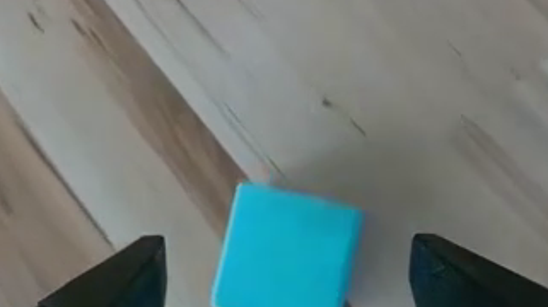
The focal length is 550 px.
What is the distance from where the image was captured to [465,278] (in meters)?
0.086

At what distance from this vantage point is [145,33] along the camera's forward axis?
0.540 ft

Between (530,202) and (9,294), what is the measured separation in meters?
0.152

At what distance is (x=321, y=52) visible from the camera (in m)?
0.156

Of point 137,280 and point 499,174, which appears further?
point 499,174

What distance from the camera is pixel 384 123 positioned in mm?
152

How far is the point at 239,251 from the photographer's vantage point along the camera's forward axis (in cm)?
12.8

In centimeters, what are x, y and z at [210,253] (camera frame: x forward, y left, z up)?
(15.6, 1.8, -2.8)

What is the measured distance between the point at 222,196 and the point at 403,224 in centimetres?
5.0

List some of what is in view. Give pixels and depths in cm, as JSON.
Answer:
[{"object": "teal cube", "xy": [287, 261], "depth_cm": 12.6}]

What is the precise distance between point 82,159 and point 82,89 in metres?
0.021

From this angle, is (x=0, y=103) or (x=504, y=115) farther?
(x=0, y=103)

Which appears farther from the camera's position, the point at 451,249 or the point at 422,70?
the point at 422,70

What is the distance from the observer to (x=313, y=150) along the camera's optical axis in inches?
6.07

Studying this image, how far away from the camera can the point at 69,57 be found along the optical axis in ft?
0.551

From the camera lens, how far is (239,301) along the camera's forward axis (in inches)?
5.01

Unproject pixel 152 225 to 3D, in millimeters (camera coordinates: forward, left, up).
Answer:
(160, 36, -21)

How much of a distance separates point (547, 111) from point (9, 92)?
15.6 centimetres
